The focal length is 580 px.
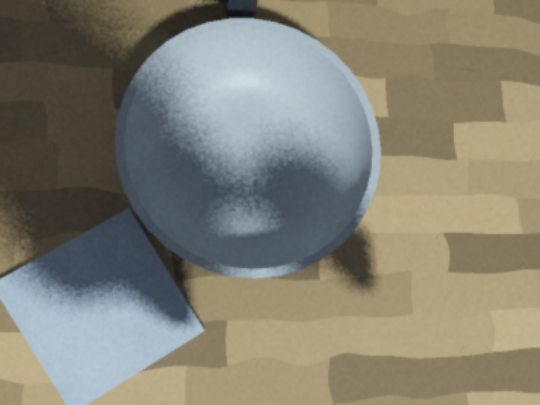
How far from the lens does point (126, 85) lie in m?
0.219

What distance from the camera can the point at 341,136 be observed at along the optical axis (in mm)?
214

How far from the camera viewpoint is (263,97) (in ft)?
0.722

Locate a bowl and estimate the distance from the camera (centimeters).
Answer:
[248, 148], 21.6 centimeters

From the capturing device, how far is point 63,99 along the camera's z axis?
215mm

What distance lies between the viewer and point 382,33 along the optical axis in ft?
0.775

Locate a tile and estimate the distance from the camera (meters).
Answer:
(99,309), 0.201 meters

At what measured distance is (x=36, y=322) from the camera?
19.7 centimetres
